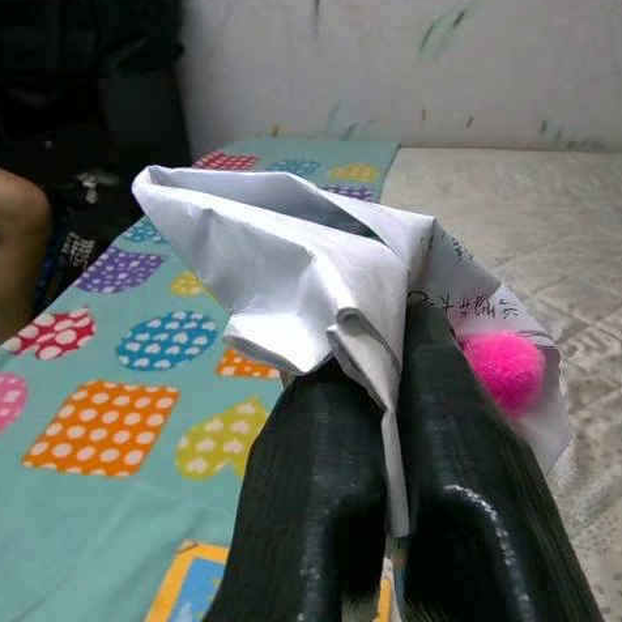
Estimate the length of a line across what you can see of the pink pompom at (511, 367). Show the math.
Real size ≈ 1.6 cm
Edges: (488, 333), (535, 402)
Size in pixels = √((535 − 488)² + (402 − 333)²) = 83 px
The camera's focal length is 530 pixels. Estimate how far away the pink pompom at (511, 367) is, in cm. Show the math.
Distance from the camera = focal length × real size / size in pixels = 530 × 1.6 / 83 = 10.2 cm
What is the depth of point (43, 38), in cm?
102.9
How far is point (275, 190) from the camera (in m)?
0.094
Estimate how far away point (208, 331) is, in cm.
72.7
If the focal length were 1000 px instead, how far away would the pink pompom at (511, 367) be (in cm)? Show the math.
Distance from the camera = focal length × real size / size in pixels = 1000 × 1.6 / 83 = 19.3 cm
